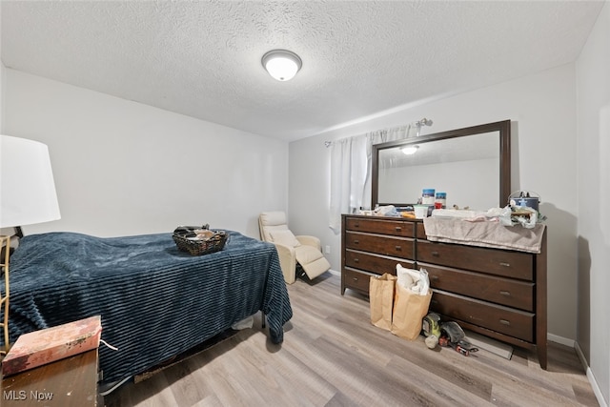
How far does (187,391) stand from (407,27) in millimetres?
2730

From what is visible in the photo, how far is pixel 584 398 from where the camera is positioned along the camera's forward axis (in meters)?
1.31

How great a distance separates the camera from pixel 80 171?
2.22m

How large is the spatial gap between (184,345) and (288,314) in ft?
2.62

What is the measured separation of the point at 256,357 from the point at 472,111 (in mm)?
3049

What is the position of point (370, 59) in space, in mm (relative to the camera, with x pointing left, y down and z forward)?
(-532, -1173, 1754)

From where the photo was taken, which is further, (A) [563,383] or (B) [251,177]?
(B) [251,177]

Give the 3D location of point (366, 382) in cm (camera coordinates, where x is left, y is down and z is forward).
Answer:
(-41, 119, 143)

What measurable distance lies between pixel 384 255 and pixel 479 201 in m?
1.08

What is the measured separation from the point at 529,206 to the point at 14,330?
317cm

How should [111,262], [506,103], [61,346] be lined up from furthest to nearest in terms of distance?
[506,103], [111,262], [61,346]

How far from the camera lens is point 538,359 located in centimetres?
163

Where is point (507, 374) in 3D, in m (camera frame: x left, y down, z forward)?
(-1.41, 1.19, 1.50)

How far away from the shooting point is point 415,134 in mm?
2609

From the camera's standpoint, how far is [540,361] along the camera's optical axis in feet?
5.04

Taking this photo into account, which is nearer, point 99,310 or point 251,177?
point 99,310

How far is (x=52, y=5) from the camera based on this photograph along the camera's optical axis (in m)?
1.28

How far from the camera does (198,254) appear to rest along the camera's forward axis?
1.58m

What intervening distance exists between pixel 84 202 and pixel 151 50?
172 centimetres

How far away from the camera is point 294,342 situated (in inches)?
71.3

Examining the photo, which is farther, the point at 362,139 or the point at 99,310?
the point at 362,139

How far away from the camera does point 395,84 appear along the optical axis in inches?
83.7

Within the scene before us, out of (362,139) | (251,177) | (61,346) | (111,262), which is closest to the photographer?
(61,346)
